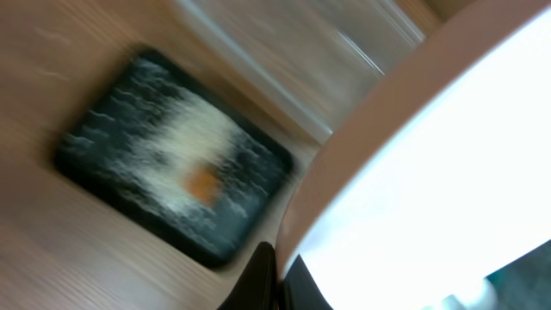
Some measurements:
The width of the black tray is 26.7 cm.
The scene depth at the black tray is 35.4 cm.
